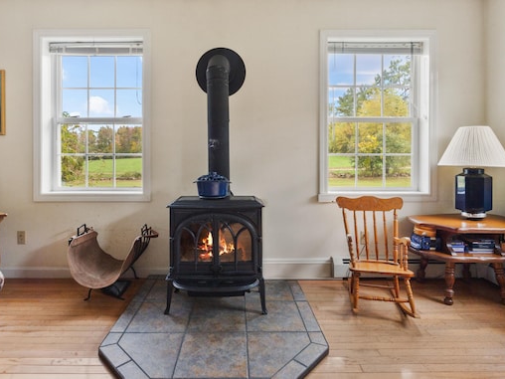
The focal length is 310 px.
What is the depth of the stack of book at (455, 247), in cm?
230.5
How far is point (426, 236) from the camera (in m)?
2.406
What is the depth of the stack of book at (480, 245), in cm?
230.9
